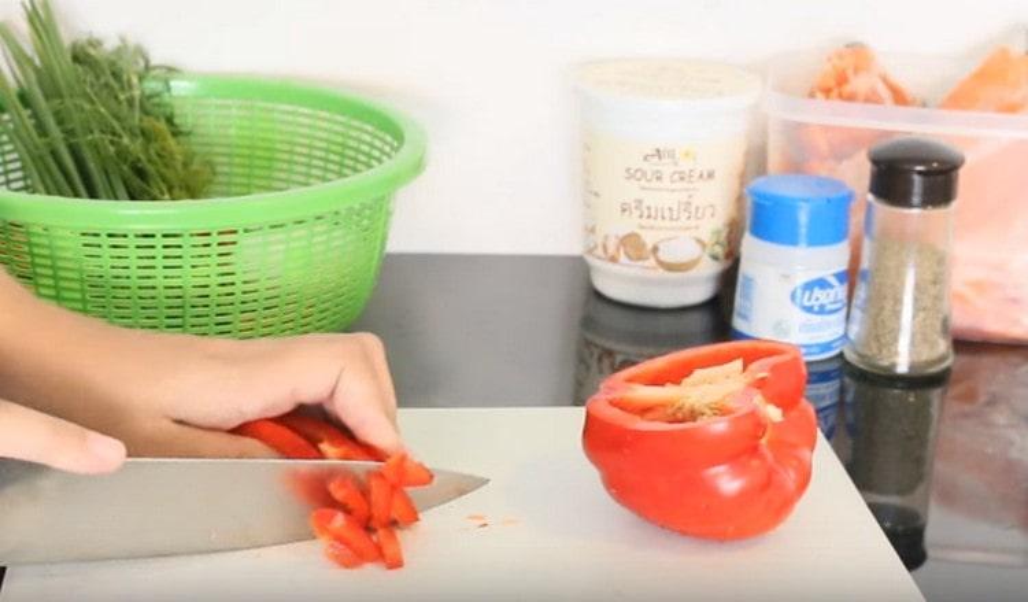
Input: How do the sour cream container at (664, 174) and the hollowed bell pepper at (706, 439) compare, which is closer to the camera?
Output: the hollowed bell pepper
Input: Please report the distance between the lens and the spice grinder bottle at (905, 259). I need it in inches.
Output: about 43.6 inches
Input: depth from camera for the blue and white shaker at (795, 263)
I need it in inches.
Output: about 43.7 inches
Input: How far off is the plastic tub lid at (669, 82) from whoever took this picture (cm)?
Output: about 116.4 centimeters
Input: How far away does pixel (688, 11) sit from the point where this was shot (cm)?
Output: about 121.1 centimeters
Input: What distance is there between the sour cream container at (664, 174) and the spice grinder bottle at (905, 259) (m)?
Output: about 0.121 meters
